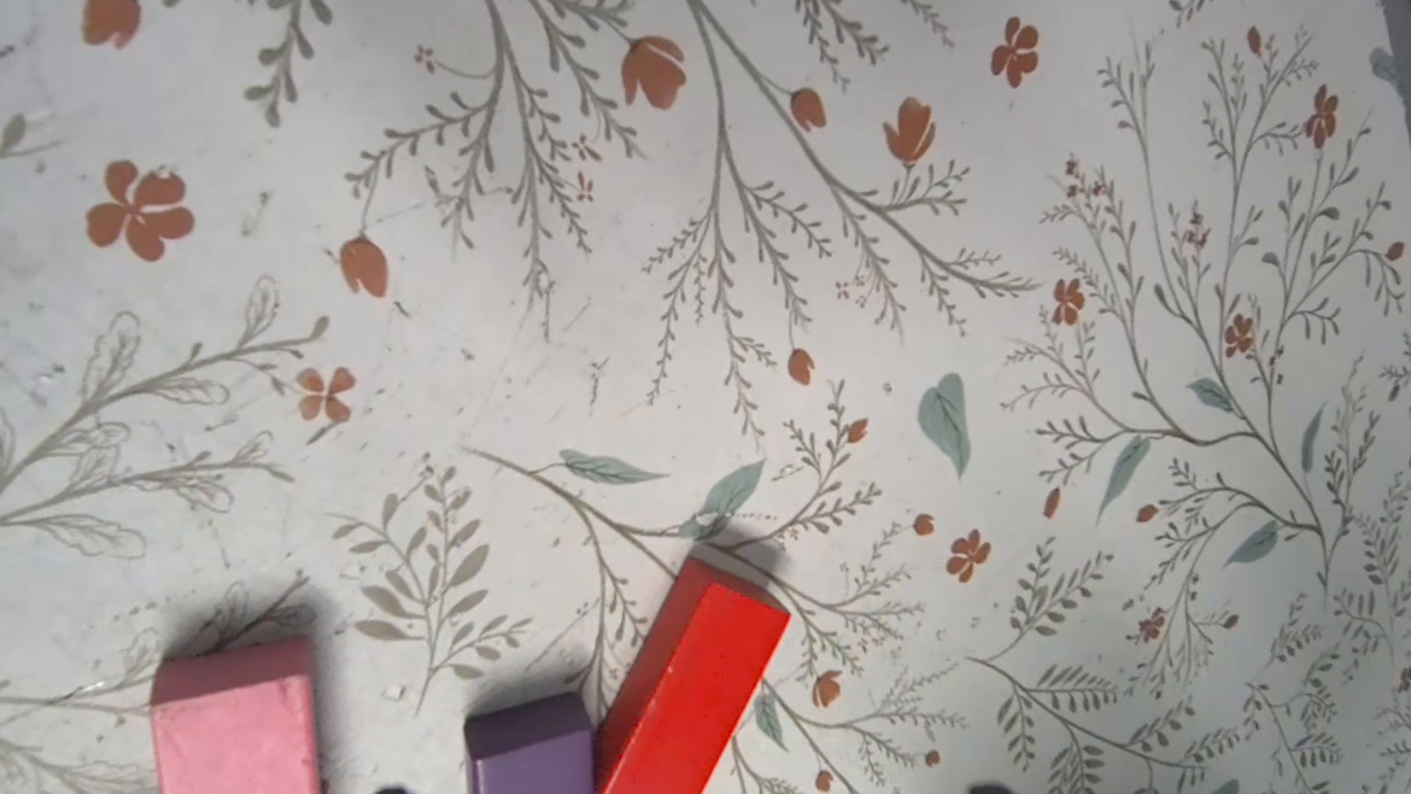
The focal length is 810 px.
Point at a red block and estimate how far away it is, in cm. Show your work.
Location: (714, 636)
Edge pixels: (631, 670), (738, 724)
Size in the image = √((738 − 631)² + (724 − 670)²) = 120 px
Actual size ≈ 3.2 cm
Distance from the camera = focal length × actual size / size in the image = 810 × 3.2 / 120 = 21.6 cm
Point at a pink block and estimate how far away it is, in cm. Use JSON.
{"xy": [232, 707], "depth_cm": 15.9}
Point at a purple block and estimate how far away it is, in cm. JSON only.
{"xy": [530, 747], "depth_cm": 19.2}
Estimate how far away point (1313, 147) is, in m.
0.29
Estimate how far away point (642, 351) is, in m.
0.20
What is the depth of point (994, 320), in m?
0.24
